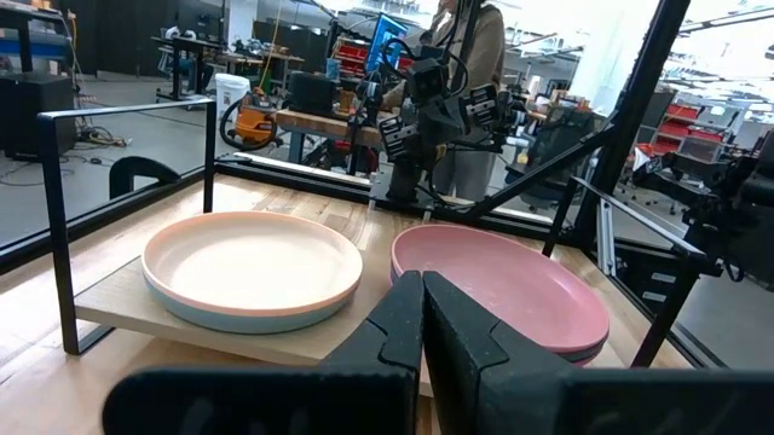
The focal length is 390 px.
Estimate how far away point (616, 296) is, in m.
0.57
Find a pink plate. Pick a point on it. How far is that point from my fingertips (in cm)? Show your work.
Where the fingertips would meet: at (426, 288), depth ≈ 11.0 cm
Pink plate: at (514, 279), depth ≈ 40.6 cm
Ahead = object depth − fingertip depth = 40.6 − 11.0 = 29.6 cm
Right of the fingertips ≈ 12.0 cm
Down from the fingertips ≈ 4.3 cm
Distance = √(ahead² + right² + down²) = √(29.6² + 12.0² + 4.3²) = 32.2 cm
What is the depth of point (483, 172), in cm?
184.1
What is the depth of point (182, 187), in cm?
63.2
